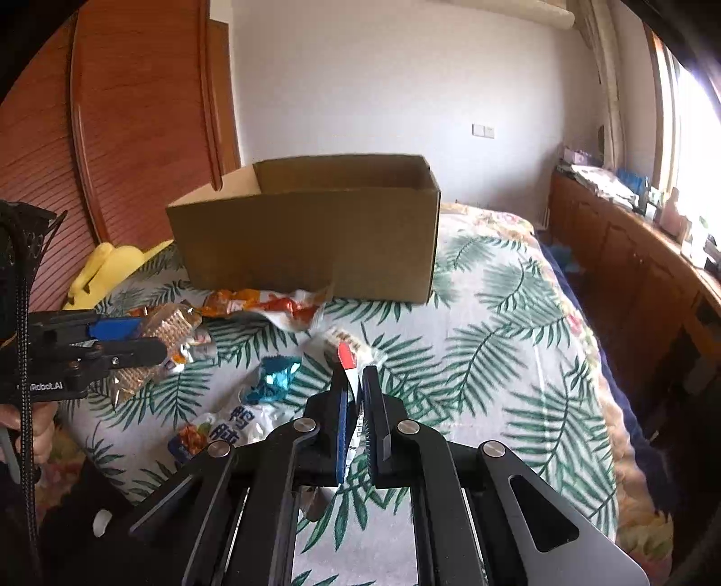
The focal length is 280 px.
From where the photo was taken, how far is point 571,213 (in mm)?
1339

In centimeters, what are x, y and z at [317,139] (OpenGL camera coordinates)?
(-27.9, 122.6, -188.0)

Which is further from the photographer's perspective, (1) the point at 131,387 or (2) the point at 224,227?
(2) the point at 224,227

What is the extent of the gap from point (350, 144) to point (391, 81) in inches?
23.23

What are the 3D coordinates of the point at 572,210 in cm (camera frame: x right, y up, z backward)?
(142.8, 58.0, -132.8)

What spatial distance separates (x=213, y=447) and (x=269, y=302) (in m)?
0.22

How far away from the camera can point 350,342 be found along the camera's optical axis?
0.23 meters

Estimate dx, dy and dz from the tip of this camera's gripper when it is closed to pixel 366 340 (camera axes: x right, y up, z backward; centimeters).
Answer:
(1.1, -0.2, -12.4)

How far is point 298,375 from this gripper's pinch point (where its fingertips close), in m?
0.11

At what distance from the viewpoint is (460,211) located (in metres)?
1.23

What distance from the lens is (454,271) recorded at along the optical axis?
340 mm

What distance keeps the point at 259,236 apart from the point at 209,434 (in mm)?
192

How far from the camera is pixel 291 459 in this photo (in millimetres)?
66

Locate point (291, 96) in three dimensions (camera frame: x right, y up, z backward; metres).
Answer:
(-0.479, 1.557, -1.678)

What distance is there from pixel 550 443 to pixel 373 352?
0.17 m

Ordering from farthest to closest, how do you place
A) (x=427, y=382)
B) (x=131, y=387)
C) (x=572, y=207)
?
(x=572, y=207)
(x=427, y=382)
(x=131, y=387)

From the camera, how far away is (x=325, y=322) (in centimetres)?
27.5

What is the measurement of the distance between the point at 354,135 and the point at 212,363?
203.0cm

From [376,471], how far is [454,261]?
336mm

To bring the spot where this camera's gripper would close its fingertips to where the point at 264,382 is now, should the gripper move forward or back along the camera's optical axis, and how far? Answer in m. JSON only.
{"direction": "forward", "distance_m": 0.058}

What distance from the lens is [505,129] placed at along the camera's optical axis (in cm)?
149.1

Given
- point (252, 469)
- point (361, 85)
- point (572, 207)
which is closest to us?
point (252, 469)

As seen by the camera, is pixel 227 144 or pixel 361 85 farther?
pixel 227 144

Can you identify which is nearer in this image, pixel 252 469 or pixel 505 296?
pixel 252 469

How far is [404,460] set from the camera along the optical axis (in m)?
0.07

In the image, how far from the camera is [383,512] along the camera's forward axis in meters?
0.13

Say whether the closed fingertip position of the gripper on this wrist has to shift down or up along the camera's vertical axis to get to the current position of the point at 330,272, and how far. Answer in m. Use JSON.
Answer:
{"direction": "up", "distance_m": 0.063}
